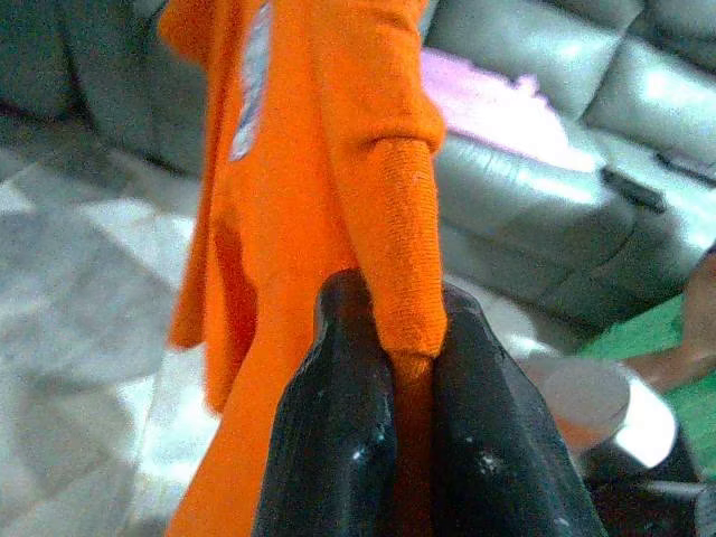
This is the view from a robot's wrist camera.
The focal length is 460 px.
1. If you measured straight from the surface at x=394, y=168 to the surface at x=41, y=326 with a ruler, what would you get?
0.977 m
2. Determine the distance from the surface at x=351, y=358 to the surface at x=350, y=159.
0.039 m
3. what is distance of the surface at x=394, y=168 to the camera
0.074 m
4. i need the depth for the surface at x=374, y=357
0.062 m
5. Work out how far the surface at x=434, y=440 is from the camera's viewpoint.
0.061 m
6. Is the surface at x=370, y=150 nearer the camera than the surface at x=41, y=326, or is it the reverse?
the surface at x=370, y=150
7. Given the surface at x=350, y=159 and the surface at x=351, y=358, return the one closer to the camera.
the surface at x=351, y=358
